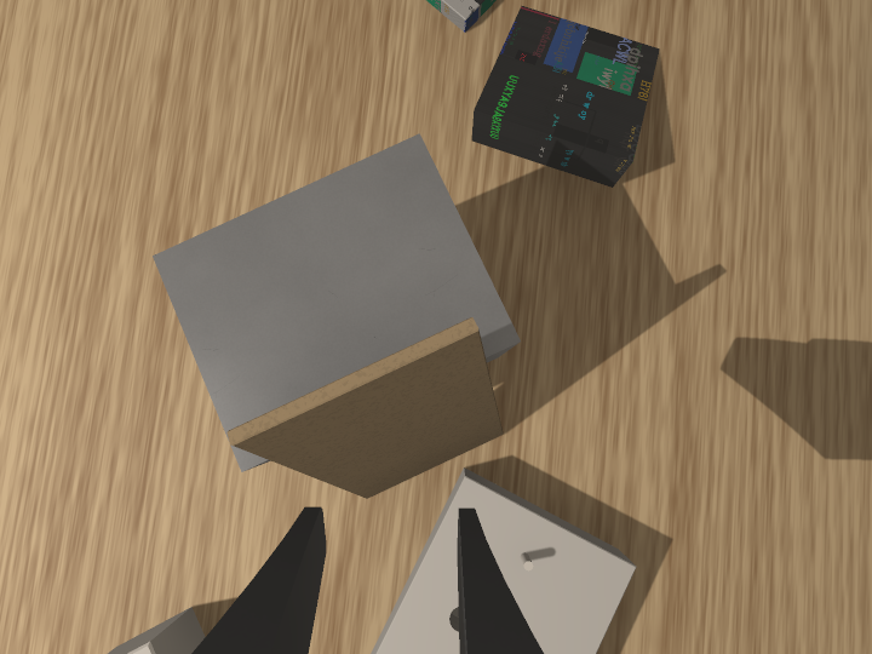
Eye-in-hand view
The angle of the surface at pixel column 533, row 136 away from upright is 1 deg.
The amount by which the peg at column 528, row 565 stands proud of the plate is 14 mm.
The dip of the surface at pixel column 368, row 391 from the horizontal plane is 72 deg.
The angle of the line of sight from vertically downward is 7 deg.
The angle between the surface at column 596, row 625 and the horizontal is 0 deg.
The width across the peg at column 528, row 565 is 4 mm.
